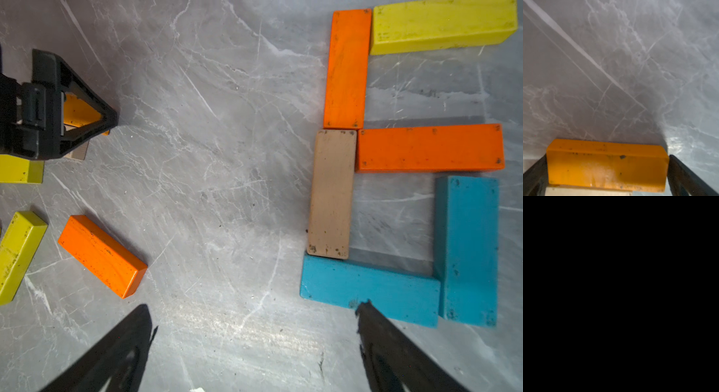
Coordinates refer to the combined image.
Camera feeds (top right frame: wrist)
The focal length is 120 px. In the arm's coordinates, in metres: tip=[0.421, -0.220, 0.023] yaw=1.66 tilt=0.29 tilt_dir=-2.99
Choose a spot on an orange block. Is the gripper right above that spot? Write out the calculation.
Orange block: at (606, 167)
Where the gripper would land: (609, 162)
Offset right in the picture: about -0.003 m
Offset up in the picture: about 0.004 m
Picture right, in the arm's axes = (cos(yaw), sin(yaw)) = (cos(1.66), sin(1.66)) = (-0.089, 0.996)
Picture up, in the arm's axes = (-sin(yaw), cos(yaw)) = (-0.996, -0.089)
Move = offset right * picture right + offset up * picture up = -0.003 * (-0.089, 0.996) + 0.004 * (-0.996, -0.089) = (-0.004, -0.003) m
Goal = tip + move = (0.421, -0.220) + (-0.004, -0.003) = (0.417, -0.223) m
Length of the move = sqrt((-0.004)^2 + (-0.003)^2) = 0.005 m
Lined up (within 0.02 m)? 0.005 < 0.02, so yes
